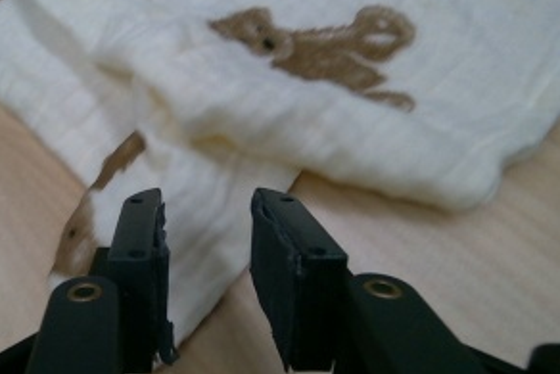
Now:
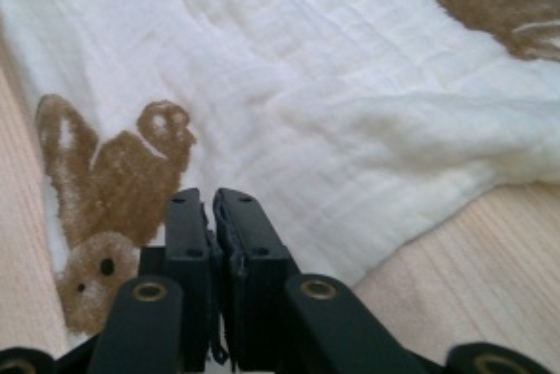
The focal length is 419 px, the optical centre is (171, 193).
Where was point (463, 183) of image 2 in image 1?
hidden
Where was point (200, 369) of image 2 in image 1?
on the gripper
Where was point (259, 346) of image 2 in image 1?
on the gripper
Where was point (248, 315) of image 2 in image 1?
on the gripper
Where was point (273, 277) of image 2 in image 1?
on the gripper
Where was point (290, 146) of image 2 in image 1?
hidden
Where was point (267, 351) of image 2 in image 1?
on the gripper
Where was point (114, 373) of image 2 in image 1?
on the gripper
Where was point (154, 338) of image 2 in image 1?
on the gripper
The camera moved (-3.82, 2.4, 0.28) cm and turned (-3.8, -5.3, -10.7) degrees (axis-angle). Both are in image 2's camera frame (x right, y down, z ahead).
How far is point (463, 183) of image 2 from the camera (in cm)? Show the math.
Match in image 1: hidden, so can't triangulate
Estimated depth ≈ 12.3 cm
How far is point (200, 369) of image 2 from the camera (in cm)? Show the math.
Match in image 1: it moves with the camera, so can't triangulate
Estimated depth ≈ 7.6 cm
